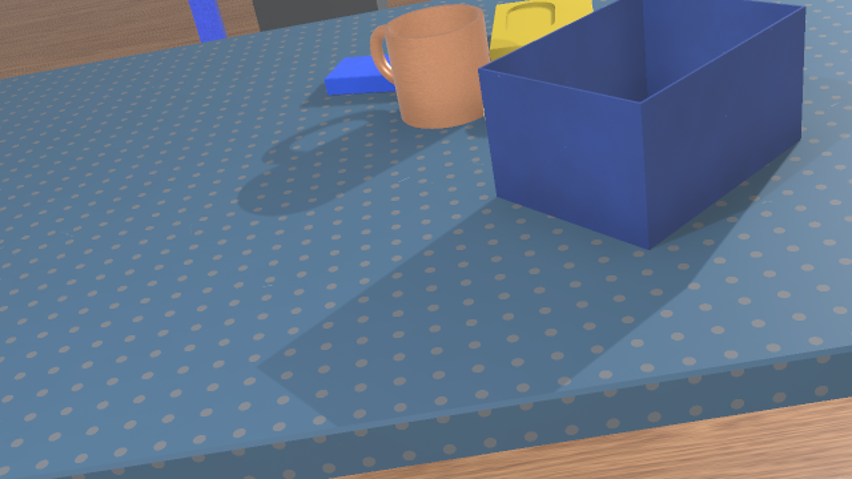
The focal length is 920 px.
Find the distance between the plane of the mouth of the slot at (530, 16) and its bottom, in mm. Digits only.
3

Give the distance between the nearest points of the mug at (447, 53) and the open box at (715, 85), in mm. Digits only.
99

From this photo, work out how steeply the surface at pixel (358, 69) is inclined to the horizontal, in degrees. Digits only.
1

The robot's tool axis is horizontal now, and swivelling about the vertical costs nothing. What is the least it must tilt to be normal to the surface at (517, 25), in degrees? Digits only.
87

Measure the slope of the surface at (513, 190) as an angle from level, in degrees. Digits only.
90

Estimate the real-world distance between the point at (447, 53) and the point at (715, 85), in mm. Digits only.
220

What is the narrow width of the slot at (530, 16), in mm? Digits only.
43

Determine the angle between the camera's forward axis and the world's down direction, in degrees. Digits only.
60

